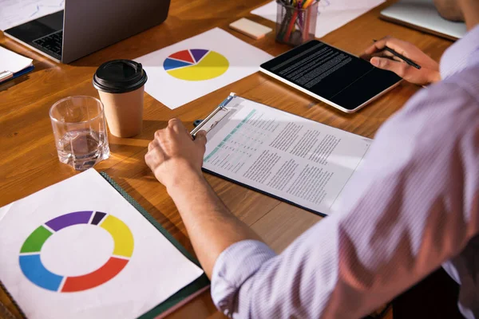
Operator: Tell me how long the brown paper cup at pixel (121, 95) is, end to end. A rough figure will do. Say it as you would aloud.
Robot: twelve centimetres
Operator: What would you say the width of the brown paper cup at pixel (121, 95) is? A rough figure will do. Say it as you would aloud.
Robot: seven centimetres
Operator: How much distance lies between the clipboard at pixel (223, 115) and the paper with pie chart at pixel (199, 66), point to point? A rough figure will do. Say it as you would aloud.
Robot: eighteen centimetres
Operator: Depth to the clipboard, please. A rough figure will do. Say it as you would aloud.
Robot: one hundred twenty-six centimetres
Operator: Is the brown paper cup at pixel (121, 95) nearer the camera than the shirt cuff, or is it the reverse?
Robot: the shirt cuff
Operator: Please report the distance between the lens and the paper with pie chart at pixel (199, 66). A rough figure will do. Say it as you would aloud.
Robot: one hundred forty centimetres
